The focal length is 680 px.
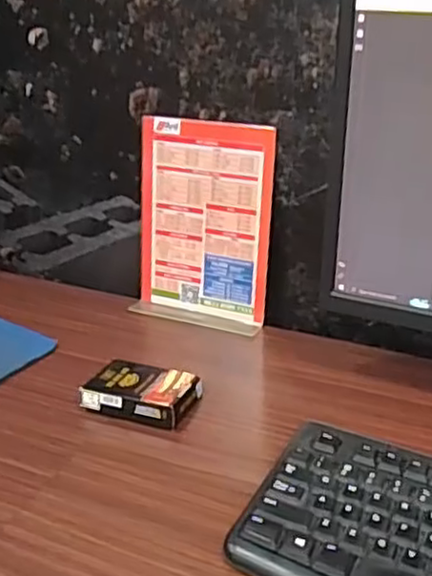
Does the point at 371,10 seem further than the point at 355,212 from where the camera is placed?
No

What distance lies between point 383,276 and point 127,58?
35.8 cm

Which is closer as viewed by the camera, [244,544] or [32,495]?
[244,544]

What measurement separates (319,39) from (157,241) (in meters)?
0.28

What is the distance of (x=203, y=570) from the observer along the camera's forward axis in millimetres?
447

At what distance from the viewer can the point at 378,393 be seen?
0.62m

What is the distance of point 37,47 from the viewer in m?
0.75

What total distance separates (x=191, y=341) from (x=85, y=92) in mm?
301

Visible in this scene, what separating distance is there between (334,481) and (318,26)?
400 mm

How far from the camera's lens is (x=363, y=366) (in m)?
0.67

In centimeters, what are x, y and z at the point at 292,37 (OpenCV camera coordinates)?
(7.1, -23.4, 62.9)

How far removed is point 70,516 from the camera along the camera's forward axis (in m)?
0.49

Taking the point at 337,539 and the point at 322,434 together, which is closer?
the point at 337,539

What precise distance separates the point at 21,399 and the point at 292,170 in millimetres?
342

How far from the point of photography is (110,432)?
57.9 centimetres

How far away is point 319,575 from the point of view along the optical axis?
0.42 m

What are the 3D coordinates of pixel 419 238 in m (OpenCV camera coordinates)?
(0.164, -0.040, 0.546)

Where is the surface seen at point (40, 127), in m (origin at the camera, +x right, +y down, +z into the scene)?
(-0.206, -0.188, 0.797)

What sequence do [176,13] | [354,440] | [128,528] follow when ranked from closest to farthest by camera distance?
[128,528], [354,440], [176,13]

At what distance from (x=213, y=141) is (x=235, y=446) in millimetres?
315

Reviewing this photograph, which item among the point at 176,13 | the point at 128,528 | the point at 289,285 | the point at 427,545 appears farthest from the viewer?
the point at 289,285

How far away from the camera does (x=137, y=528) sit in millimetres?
483

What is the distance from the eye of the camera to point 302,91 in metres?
0.65
